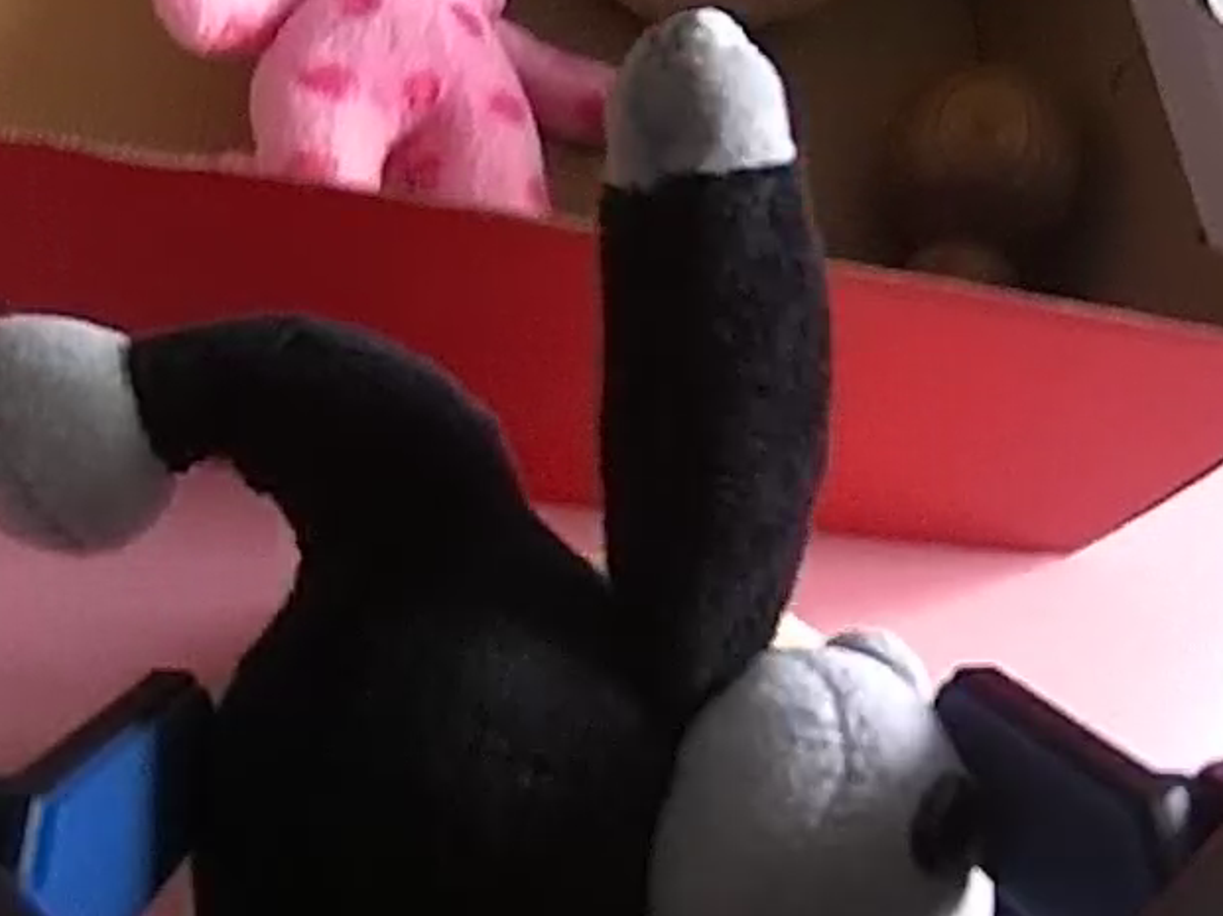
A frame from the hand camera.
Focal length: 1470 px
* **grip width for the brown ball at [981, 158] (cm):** 5.0
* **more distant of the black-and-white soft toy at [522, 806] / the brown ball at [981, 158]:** brown ball
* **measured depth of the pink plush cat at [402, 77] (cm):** 32.8
